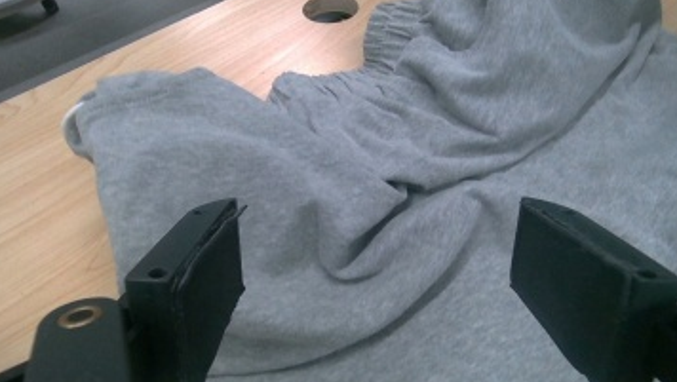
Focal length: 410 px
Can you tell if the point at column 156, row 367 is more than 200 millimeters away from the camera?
no
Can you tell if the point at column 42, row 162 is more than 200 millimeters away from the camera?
yes
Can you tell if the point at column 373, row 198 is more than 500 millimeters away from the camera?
no
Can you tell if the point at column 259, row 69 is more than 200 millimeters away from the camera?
yes
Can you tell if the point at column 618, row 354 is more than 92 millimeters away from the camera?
no
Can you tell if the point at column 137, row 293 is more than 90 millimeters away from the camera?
no
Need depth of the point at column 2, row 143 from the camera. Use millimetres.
282 millimeters
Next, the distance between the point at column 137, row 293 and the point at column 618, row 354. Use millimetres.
81 millimeters
